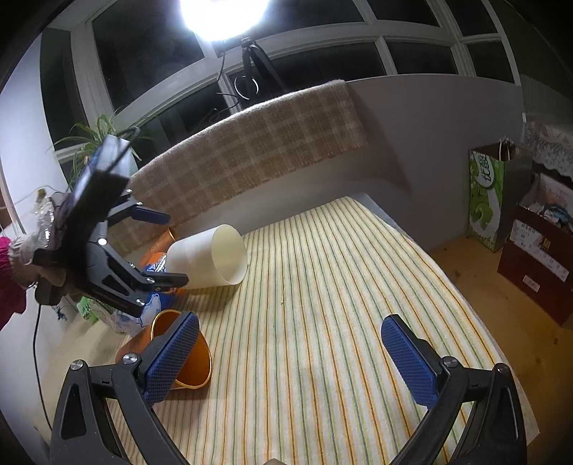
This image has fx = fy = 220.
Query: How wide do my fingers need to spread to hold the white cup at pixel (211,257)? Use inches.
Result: 2.7
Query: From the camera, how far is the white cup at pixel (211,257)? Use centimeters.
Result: 23.7
